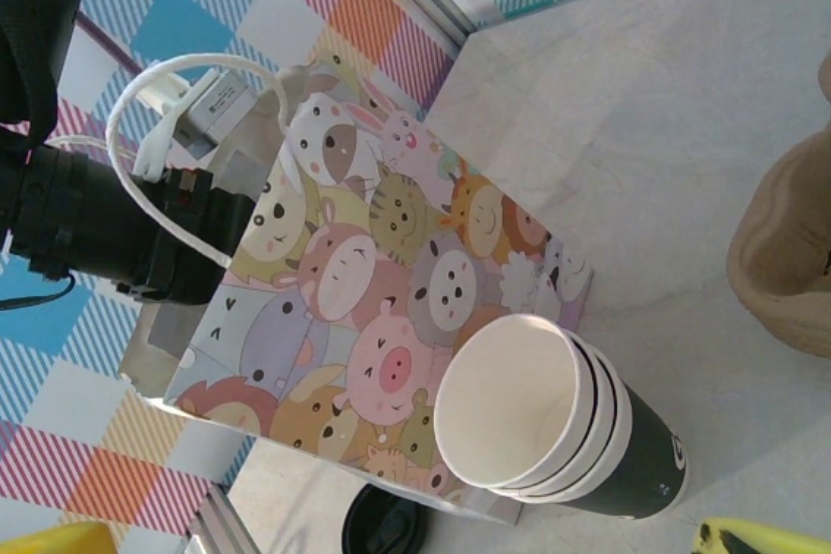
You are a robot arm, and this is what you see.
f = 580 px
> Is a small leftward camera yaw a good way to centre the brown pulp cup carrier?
no
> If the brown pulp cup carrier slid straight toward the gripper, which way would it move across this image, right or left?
left
